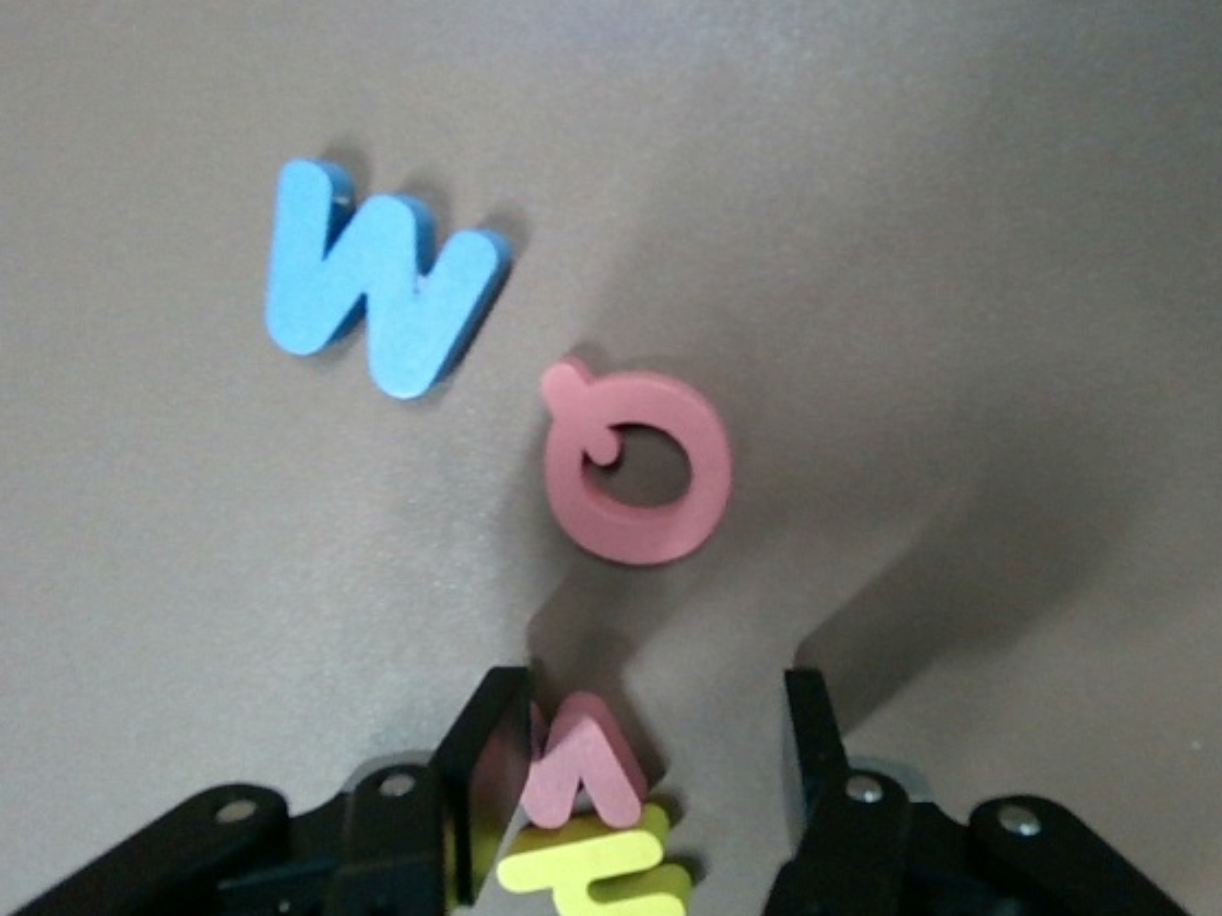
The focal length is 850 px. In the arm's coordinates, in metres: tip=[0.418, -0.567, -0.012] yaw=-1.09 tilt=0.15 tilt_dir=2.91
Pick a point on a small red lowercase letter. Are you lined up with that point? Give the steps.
Small red lowercase letter: pixel (578, 755)
Going straight down, the gripper lands at: (653, 738)
Offset right in the image ~ -0.012 m
Offset up in the image ~ 0.004 m
Image right, in the arm's axes = (cos(yaw), sin(yaw)) = (cos(-1.09), sin(-1.09)) = (0.462, -0.887)
Image up, in the arm's axes = (-sin(yaw), cos(yaw)) = (0.887, 0.462)
Move = offset right * image right + offset up * image up = -0.012 * (0.462, -0.887) + 0.004 * (0.887, 0.462) = (-0.002, 0.012) m
Target = tip + move = (0.418, -0.567) + (-0.002, 0.012) = (0.416, -0.555) m
Distance to move = sqrt((-0.002)**2 + 0.012**2) = 0.012 m
Lined up (within 0.02 m)? 0.012 < 0.02, so yes
